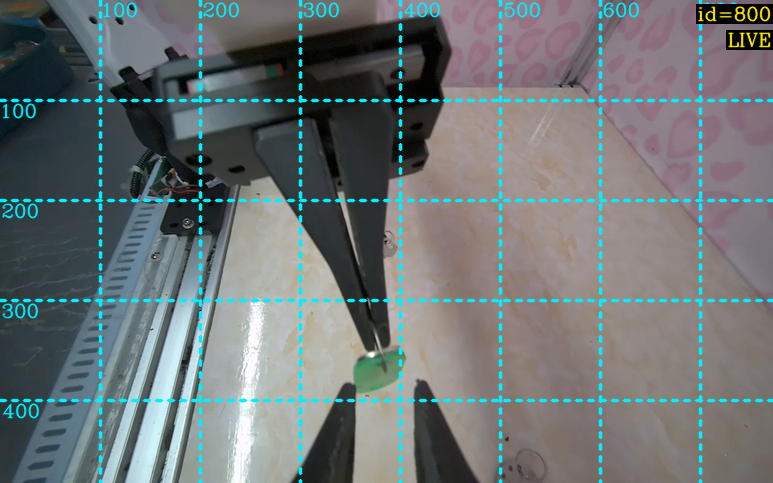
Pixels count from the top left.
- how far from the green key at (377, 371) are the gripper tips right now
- 0.011 metres.
